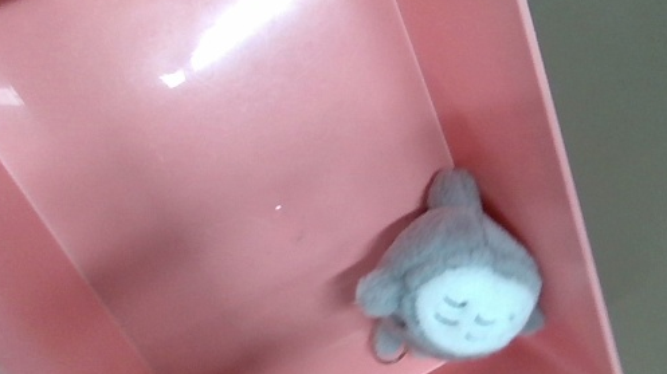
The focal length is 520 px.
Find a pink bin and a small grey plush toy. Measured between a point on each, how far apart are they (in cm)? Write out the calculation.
Pink bin: pixel (187, 126), depth ~ 27.0 cm
Small grey plush toy: pixel (452, 290), depth ~ 26.4 cm
Offset across the image ~ 16.1 cm
Depth offset = 27.0 - 26.4 = 0.6 cm
Total distance = sqrt(offset across the image**2 + depth offset**2) = sqrt(16.1**2 + 0.6**2) = 16.1 cm
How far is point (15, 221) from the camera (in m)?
0.24
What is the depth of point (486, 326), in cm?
27.3
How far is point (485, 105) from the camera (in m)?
0.26
